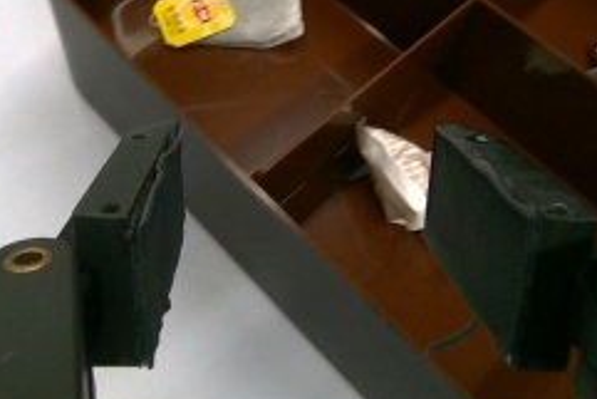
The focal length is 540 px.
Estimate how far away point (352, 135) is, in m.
0.200
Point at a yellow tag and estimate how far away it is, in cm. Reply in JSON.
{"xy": [189, 13], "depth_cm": 23.3}
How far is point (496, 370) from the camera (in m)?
0.180
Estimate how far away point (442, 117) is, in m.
0.229
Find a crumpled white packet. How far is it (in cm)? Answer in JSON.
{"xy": [392, 174], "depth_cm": 18.2}
